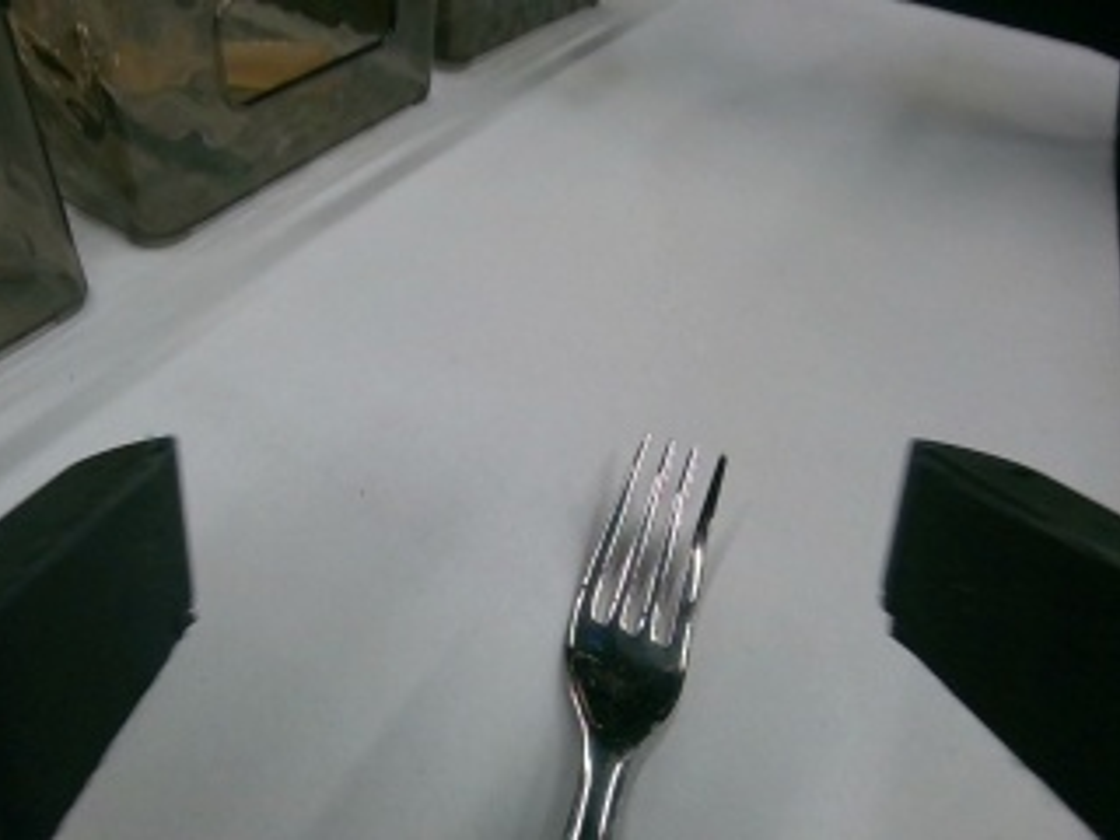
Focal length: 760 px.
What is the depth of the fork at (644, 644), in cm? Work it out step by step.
Physical size: about 2.5 cm
Edges: (567, 629), (688, 653)
Size in the image = sqrt((688 - 567)^2 + (653 - 629)^2) = 123 px
Depth = focal length * physical size / size in the image = 760 * 2.5 / 123 = 15.4 cm
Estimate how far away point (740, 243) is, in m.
0.263
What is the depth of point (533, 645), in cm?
15.1
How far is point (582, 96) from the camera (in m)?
0.332
